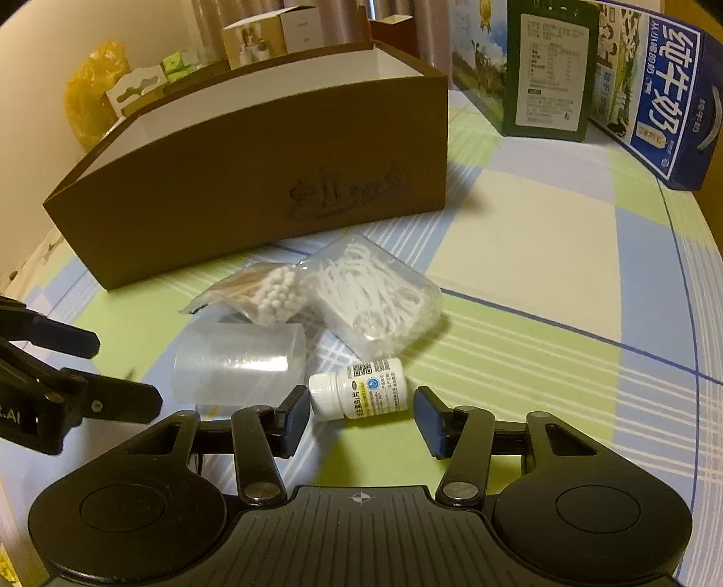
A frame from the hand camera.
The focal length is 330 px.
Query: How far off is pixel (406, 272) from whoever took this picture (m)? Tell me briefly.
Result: Its depth is about 0.202 m.
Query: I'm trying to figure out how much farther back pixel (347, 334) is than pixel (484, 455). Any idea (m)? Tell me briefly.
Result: Pixel (347, 334) is farther by 0.121 m.
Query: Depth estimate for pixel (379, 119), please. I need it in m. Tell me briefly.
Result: About 0.204 m.
